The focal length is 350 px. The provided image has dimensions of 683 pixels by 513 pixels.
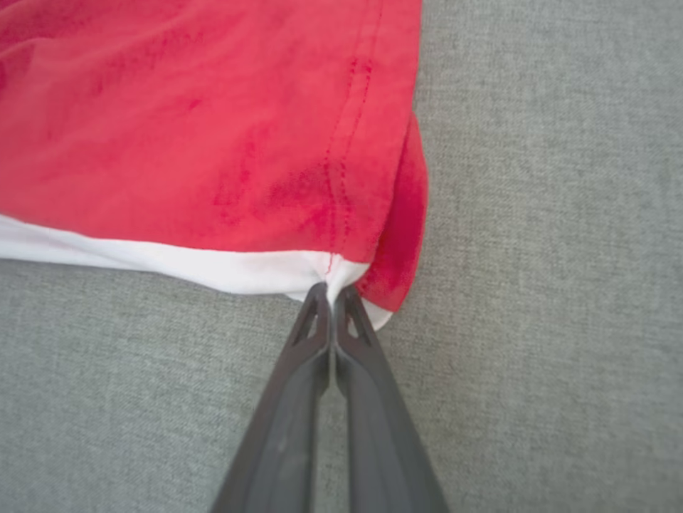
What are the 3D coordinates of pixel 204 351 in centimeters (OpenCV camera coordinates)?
(-4.0, 2.8, 10.2)

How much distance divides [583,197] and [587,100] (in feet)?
0.112

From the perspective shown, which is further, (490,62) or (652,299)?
(490,62)

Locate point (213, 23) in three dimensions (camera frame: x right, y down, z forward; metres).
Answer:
(-0.049, -0.088, 0.129)

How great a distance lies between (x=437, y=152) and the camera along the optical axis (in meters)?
0.107

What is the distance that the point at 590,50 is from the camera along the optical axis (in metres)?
0.112

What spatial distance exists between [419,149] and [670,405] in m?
0.091

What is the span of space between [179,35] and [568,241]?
0.151 meters

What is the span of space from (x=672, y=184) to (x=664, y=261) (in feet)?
0.077

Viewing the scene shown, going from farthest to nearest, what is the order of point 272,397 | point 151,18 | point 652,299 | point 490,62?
point 151,18 > point 490,62 > point 652,299 > point 272,397

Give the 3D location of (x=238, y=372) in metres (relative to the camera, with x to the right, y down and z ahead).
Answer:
(-0.029, 0.033, 0.099)

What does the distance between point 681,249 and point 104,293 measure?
0.560ft

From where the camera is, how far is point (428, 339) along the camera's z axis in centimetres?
9.3

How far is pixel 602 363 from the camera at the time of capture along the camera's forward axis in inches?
3.37

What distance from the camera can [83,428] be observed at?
0.105m

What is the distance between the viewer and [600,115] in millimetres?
104

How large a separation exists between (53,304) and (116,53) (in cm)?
9.6

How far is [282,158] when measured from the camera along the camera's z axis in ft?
0.341

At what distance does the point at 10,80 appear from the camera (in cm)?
13.6

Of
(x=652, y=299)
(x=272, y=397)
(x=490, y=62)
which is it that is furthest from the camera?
(x=490, y=62)

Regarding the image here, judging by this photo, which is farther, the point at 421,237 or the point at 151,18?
the point at 151,18

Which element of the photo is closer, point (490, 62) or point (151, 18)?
point (490, 62)

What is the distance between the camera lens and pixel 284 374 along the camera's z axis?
0.069 meters
